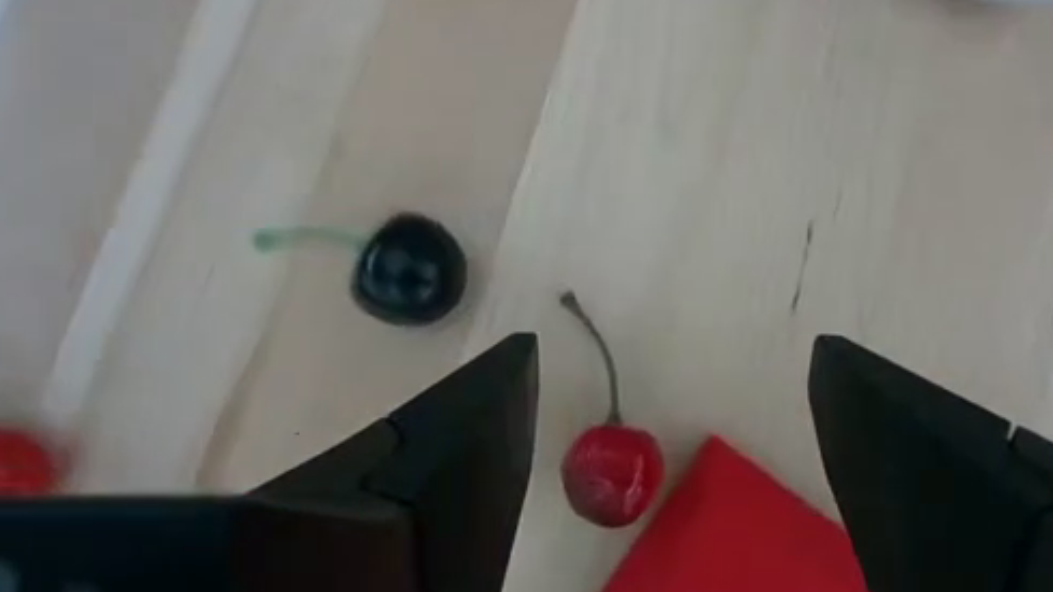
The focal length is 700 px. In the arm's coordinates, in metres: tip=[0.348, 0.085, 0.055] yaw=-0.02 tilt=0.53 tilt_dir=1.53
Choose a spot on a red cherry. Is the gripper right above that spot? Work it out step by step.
Red cherry: pixel (612, 463)
Going straight down, the gripper lands at: (656, 369)
Gap right in the picture ~ -0.011 m
Gap up in the picture ~ -0.019 m
Picture right, in the arm's axes = (cos(yaw), sin(yaw)) = (cos(-0.02), sin(-0.02)) = (1.000, -0.020)
Picture up, in the arm's axes = (-sin(yaw), cos(yaw)) = (0.020, 1.000)
Move = gap right * picture right + gap up * picture up = -0.011 * (1.000, -0.020) + (-0.019) * (0.020, 1.000) = (-0.011, -0.019) m
Target = tip + move = (0.348, 0.085) + (-0.011, -0.019) = (0.337, 0.066) m
Length of the move = sqrt((-0.011)**2 + (-0.019)**2) = 0.022 m
Lined up (within 0.02 m)? 0.022 >= 0.02, so no
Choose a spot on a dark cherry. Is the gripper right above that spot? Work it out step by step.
Dark cherry: pixel (410, 268)
Going straight down, the gripper lands at: (656, 369)
Gap right in the picture ~ -0.053 m
Gap up in the picture ~ 0.021 m
Picture right, in the arm's axes = (cos(yaw), sin(yaw)) = (cos(-0.02), sin(-0.02)) = (1.000, -0.020)
Picture up, in the arm's axes = (-sin(yaw), cos(yaw)) = (0.020, 1.000)
Move = gap right * picture right + gap up * picture up = -0.053 * (1.000, -0.020) + 0.021 * (0.020, 1.000) = (-0.053, 0.022) m
Target = tip + move = (0.348, 0.085) + (-0.053, 0.022) = (0.295, 0.107) m
Length of the move = sqrt((-0.053)**2 + 0.022**2) = 0.057 m
Lined up (within 0.02 m)? 0.057 >= 0.02, so no
